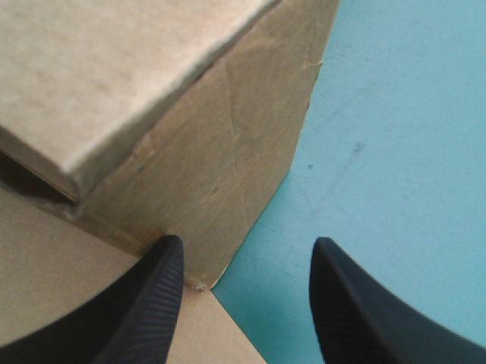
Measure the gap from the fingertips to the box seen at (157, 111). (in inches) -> 2.5in
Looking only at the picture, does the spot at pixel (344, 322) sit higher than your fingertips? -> no
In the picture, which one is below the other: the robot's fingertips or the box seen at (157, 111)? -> the robot's fingertips
